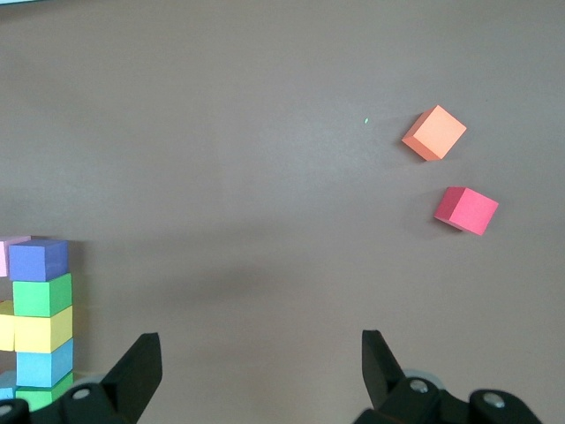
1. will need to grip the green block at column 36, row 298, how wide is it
5.8 centimetres.
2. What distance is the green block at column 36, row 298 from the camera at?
55.4 centimetres.
